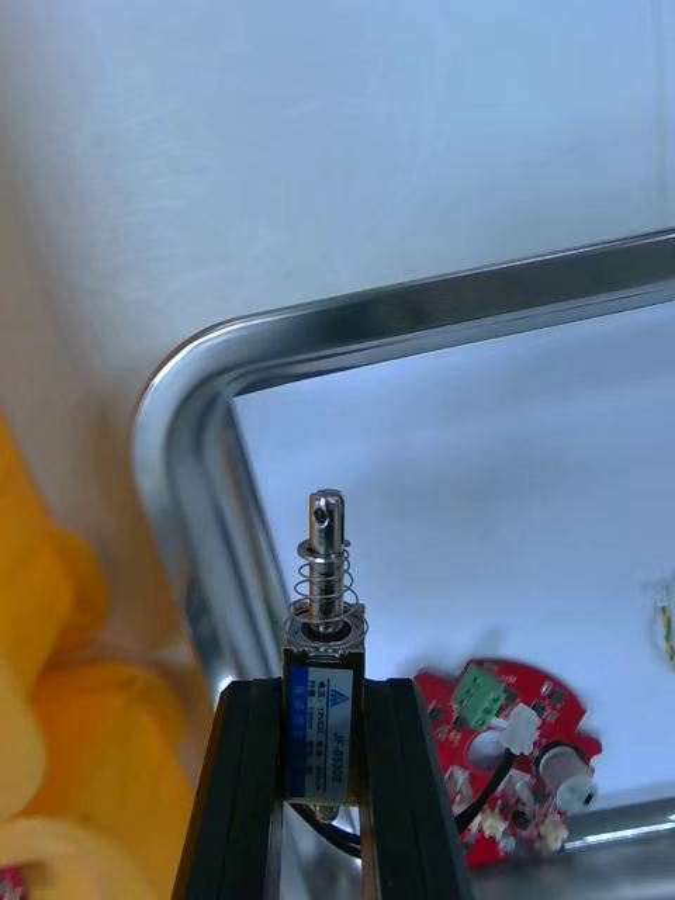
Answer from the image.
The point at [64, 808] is 62 millimeters above the work surface.
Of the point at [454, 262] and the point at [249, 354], the point at [249, 354] is higher.
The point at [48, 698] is 17 millimeters above the work surface.
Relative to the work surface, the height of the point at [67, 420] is 0 millimeters.
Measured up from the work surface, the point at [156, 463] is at 30 millimeters.
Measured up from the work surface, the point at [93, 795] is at 54 millimeters.
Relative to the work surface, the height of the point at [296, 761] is 95 millimeters.
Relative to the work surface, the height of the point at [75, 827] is 65 millimeters.
